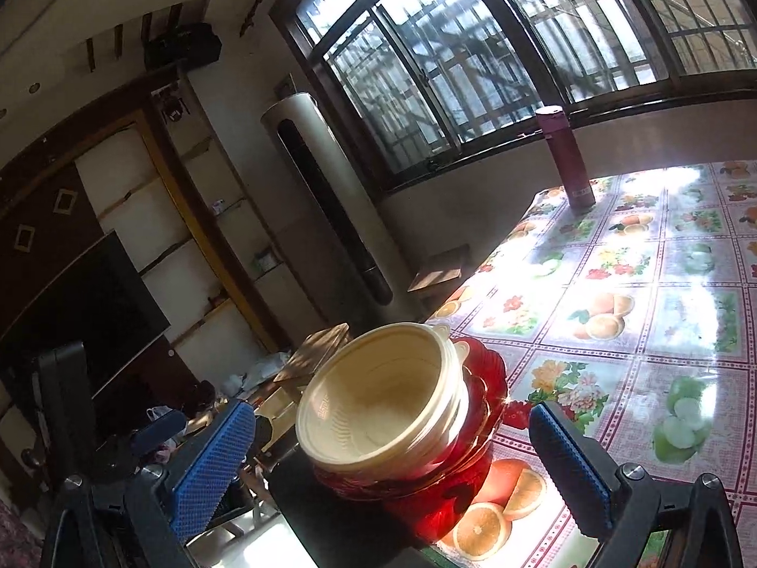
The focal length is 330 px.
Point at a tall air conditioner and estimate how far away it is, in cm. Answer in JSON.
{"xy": [296, 127], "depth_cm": 167.1}
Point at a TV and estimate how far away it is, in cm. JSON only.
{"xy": [112, 330], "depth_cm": 136.7}
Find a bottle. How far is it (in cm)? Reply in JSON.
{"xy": [552, 119], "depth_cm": 51.0}
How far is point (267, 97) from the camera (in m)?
1.771
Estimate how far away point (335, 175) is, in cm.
182.1
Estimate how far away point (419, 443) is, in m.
0.197
